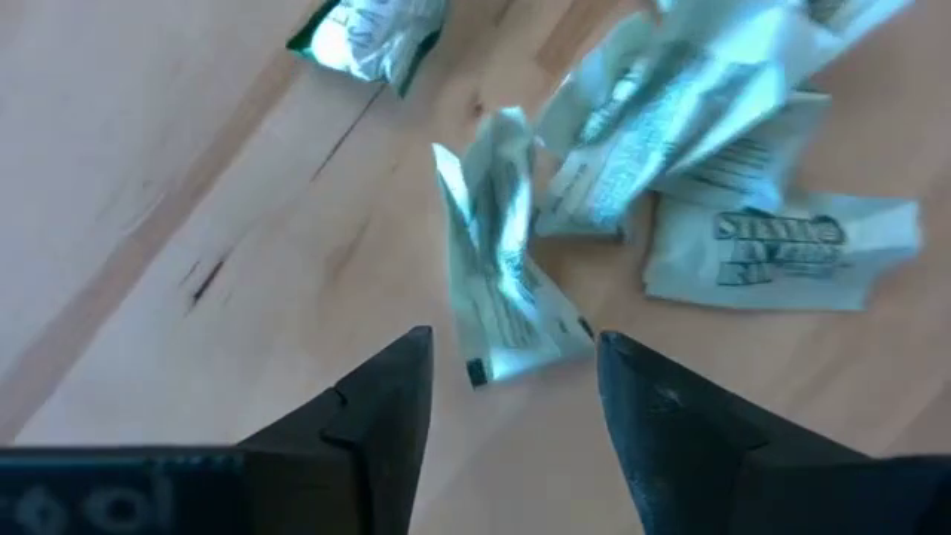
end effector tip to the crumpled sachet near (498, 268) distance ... 2.1 cm
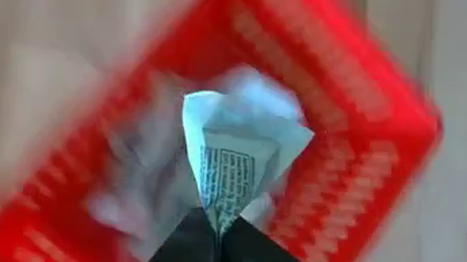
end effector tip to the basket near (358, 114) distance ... 12.3 cm
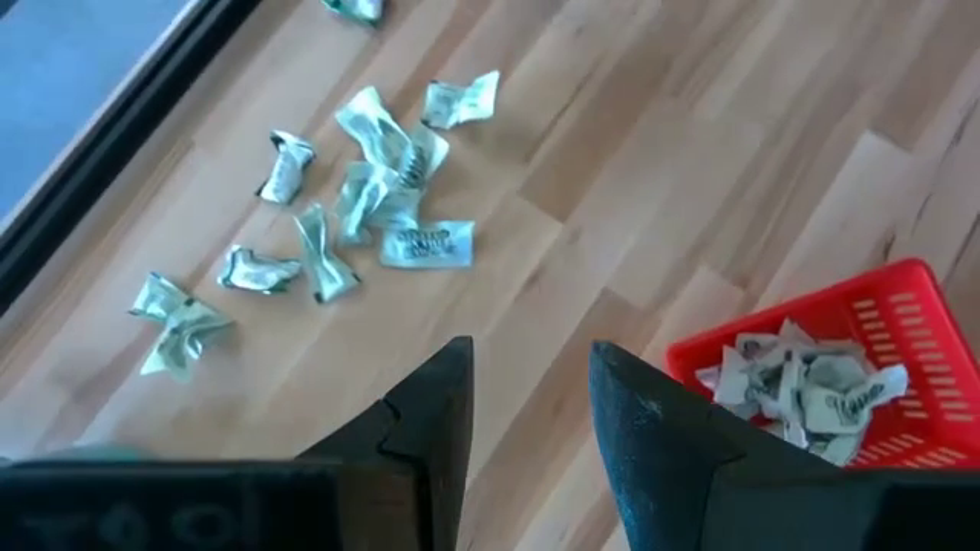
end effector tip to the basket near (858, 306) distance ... 29.2 cm
